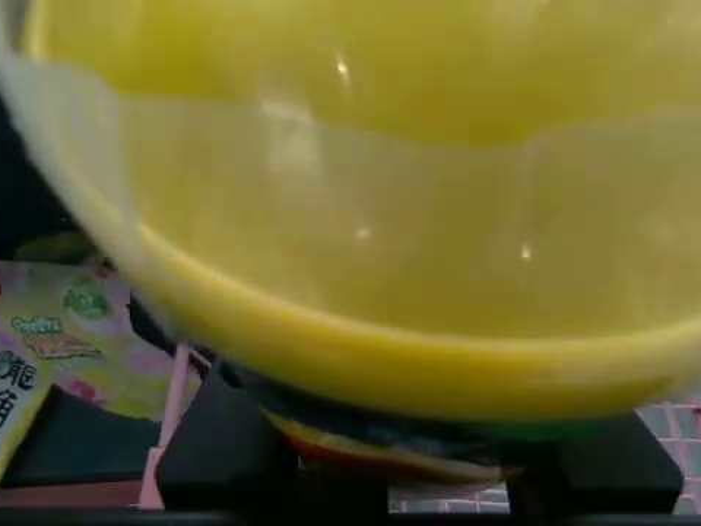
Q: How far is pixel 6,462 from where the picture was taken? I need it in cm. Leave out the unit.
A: 45.7
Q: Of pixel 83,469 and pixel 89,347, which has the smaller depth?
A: pixel 89,347
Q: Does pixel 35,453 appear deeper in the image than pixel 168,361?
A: yes
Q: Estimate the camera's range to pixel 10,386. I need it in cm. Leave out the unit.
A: 48.7
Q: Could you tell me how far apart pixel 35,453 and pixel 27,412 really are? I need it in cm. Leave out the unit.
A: 4.2
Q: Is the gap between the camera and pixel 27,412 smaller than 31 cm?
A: no
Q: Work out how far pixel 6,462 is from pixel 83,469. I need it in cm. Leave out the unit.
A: 7.5
